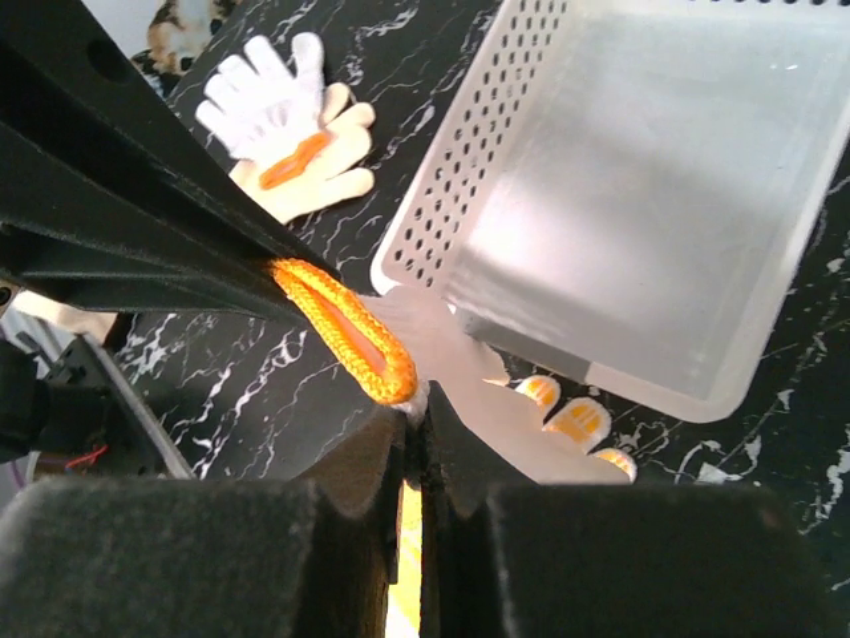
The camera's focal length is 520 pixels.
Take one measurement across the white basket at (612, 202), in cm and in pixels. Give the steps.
Real span ≈ 21.0 cm
Edges: (459, 88), (810, 229)
Apparent span = √((810 − 459)² + (229 − 88)²) = 378 px
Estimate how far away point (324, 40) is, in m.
0.54
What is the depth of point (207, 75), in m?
0.60
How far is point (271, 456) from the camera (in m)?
0.41
